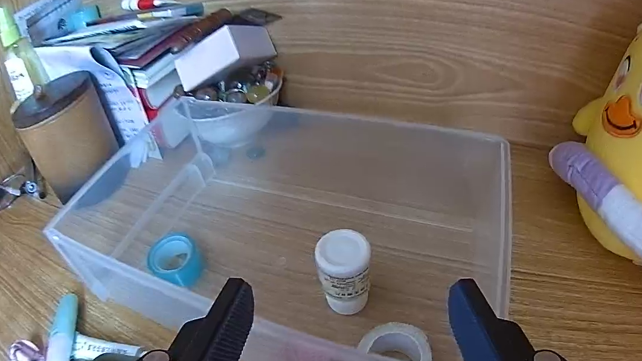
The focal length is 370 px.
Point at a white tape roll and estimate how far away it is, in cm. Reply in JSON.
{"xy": [394, 337], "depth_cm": 18.2}
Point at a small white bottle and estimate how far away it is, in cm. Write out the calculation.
Position in the image: (343, 252)
Edge pixels: (317, 271), (369, 271)
Size in the image = 369 - 317 = 52 px
Actual size ≈ 2.6 cm
Distance from the camera = focal length · actual size / size in the image = 370 · 2.6 / 52 = 18.5 cm
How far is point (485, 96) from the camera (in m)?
0.325
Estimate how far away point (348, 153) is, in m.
0.268
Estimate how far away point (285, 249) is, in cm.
26.2
